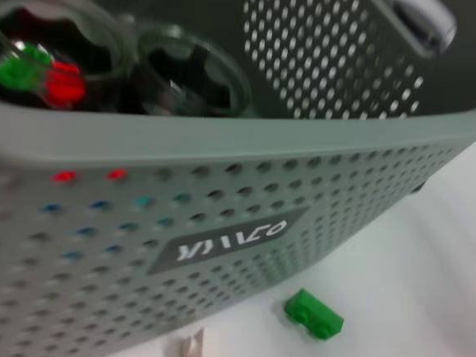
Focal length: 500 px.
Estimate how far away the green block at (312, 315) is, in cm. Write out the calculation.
Real size: about 3.2 cm
Edge pixels: (290, 298), (335, 333)
Size in the image = sqrt((335 - 290)^2 + (333 - 298)^2) = 57 px
Distance = focal length * real size / size in the image = 500 * 3.2 / 57 = 28.1 cm
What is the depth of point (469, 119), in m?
0.184
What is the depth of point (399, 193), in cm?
25.9
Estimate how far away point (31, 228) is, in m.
0.102
